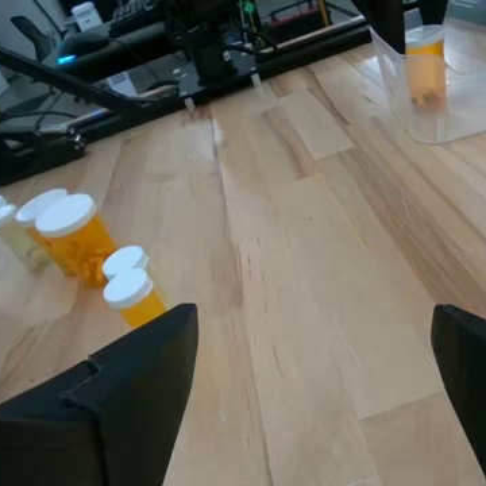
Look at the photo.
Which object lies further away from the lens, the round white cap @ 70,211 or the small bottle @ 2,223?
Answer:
The more distant is the small bottle.
